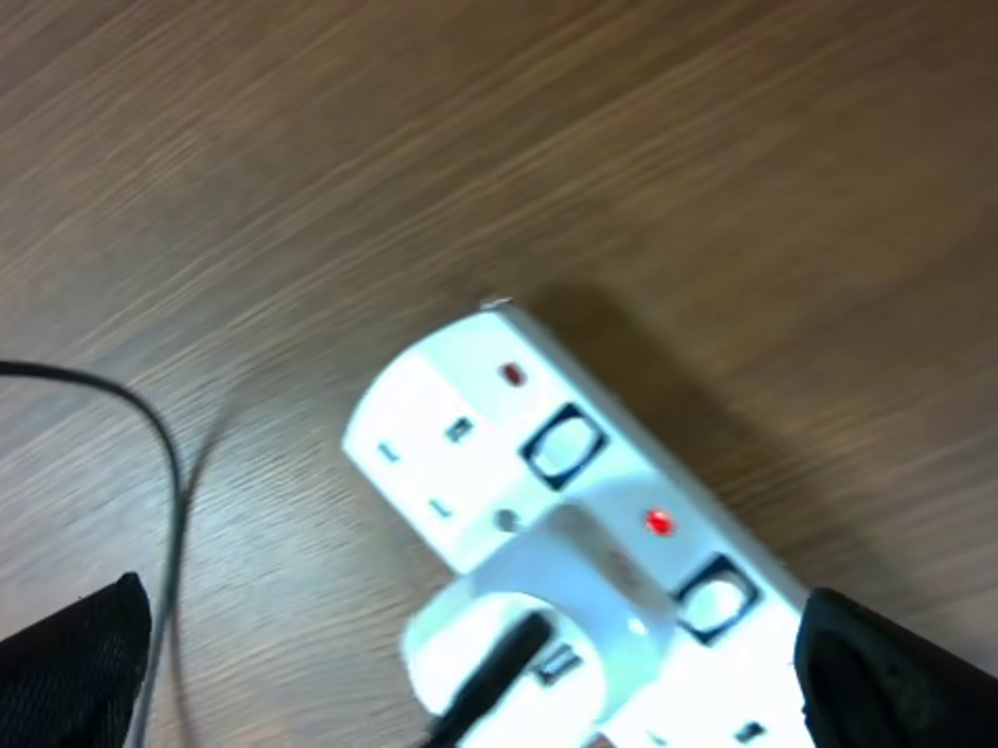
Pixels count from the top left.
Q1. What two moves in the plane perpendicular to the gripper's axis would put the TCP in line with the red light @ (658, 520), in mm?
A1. Aligning the claw with the red light @ (658, 520) in the end effector's frame takes 49 millimeters to the right and 42 millimeters down.

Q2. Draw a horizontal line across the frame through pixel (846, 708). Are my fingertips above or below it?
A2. In the frame, the fingertips are above pixel (846, 708).

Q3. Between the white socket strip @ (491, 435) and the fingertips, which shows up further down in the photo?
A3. The fingertips are further down in the photo.

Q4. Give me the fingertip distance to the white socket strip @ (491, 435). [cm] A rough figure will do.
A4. Measured at the fingertips, my distance to the white socket strip @ (491, 435) is 10 centimeters.

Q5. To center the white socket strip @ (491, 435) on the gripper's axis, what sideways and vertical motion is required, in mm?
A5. Aligning the claw with the white socket strip @ (491, 435) in the end effector's frame takes 4 millimeters to the right and 25 millimeters down.

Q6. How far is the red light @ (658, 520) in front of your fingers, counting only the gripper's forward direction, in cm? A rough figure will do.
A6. For the fingertips to be even with the red light @ (658, 520), the arm must advance 8 centimeters.

